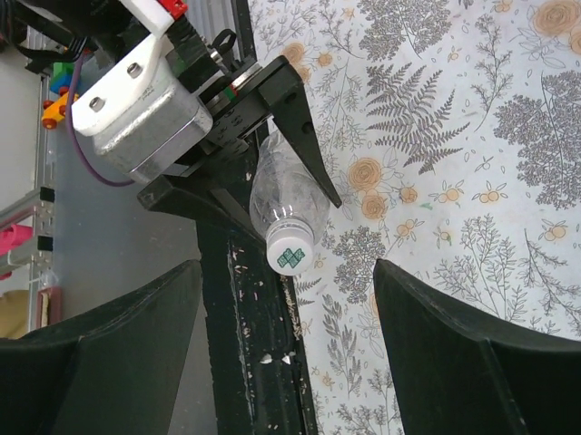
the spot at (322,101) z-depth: 46 centimeters.
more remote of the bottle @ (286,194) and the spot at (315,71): The spot at (315,71).
